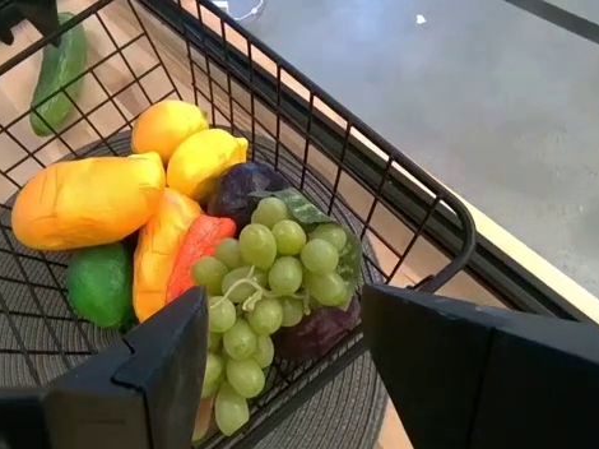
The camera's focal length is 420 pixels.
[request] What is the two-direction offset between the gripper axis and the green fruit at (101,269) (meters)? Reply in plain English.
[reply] The in-plane displacement from the gripper axis to the green fruit at (101,269) amounts to 0.113m to the left and 0.070m down.
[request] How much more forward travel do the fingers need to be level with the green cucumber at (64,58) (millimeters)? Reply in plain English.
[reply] In the pointing direction, the distance still to close between the jaws and the green cucumber at (64,58) is 365mm.
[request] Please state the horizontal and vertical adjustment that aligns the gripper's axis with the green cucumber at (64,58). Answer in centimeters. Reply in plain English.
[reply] Aligning the claw with the green cucumber at (64,58) in the end effector's frame takes 20.3cm to the left and 7.3cm up.
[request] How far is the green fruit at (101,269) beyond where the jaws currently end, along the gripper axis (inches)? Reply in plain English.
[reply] Only counting the approach direction, the green fruit at (101,269) is forward of the fingertip plane by 6.4in.
